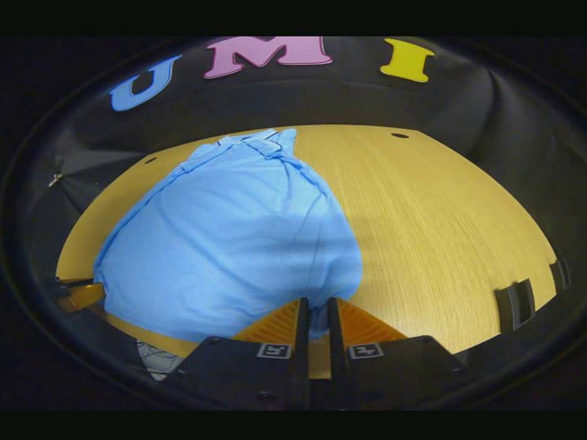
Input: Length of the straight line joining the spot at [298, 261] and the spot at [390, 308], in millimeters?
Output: Around 97 millimeters.
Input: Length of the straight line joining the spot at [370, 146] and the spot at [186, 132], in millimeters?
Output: Around 687 millimeters.
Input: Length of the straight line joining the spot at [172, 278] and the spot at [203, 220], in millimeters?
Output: Around 95 millimeters.
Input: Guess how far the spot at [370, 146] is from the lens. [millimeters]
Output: The camera is 359 millimeters from the spot at [370, 146].
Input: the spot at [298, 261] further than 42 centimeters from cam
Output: no
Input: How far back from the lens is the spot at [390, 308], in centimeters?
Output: Somewhere near 12.0 centimeters.
